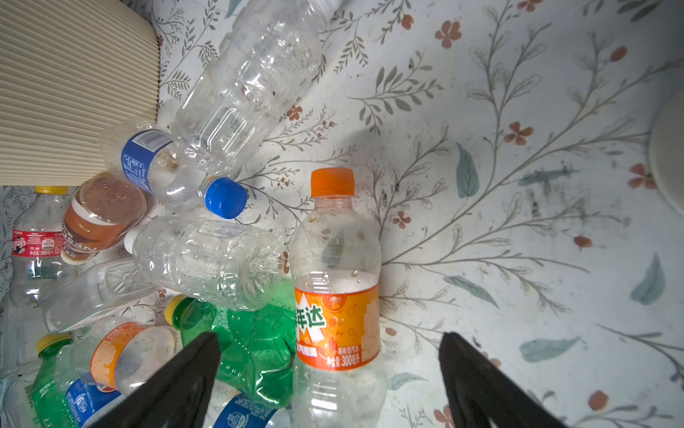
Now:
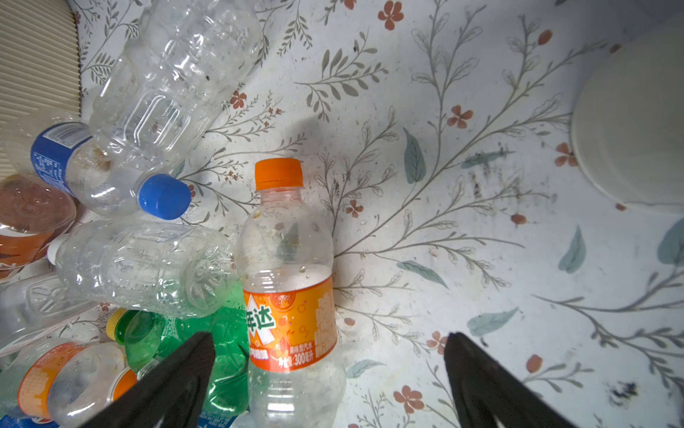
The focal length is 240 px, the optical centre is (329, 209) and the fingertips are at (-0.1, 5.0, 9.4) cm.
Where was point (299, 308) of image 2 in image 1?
[349, 311]
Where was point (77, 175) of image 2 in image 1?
[154, 175]
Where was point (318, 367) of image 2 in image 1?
[357, 374]
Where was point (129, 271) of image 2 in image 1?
[194, 262]
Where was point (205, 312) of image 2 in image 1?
[255, 307]
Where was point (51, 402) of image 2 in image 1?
[117, 372]
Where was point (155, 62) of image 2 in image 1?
[232, 79]
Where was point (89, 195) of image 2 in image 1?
[165, 193]
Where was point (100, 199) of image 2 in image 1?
[173, 197]
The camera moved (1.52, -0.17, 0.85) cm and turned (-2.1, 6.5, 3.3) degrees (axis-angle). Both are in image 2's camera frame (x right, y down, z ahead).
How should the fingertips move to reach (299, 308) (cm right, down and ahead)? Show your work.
Same point in image 1: (349, 311)
Lens distortion: small
Corrected for the turn = (349, 311) rotated by (2.1, -6.5, -3.3) degrees = (327, 300)
Disparity in x = 327 - 299 = 28 px
Pixels from centre = 327 - 329 = -2 px
Depth = (focal length × move right - pixels from centre × move ahead) / disparity = (240 × 1.52 - (-2) × 0.85) / 28 = (364.8 - (-1.7)) / 28 = 366.5 / 28 = 13.1 cm
Right of the camera ≈ -1.6 cm
Down from the camera ≈ 5.1 cm
From the fingertips = (right, down, depth) - fingertips = (-1.6, 5.1, 13.1) - (-0.1, 5.0, 9.4) = (-1.5, 0.1, 3.7) cm
Between the fingers? no
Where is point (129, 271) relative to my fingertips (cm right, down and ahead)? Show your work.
Same point in image 1: (194, 262)
Lens distortion: small
Corrected for the turn = (194, 262) rotated by (2.1, -6.5, -3.3) degrees = (160, 265)
Disparity in x = 160 - 129 = 31 px
Pixels from centre = 160 - 329 = -169 px
Depth = (focal length × move right - pixels from centre × move ahead) / disparity = (240 × 1.52 - (-169) × 0.85) / 31 = (364.8 - (-143.65)) / 31 = 508.45 / 31 = 16.4 cm
Right of the camera ≈ -13.7 cm
Down from the camera ≈ 4.0 cm
From the fingertips = (right, down, depth) - fingertips = (-13.7, 4.0, 16.4) - (-0.1, 5.0, 9.4) = (-13.6, -1.0, 7.0) cm
Between the fingers? no
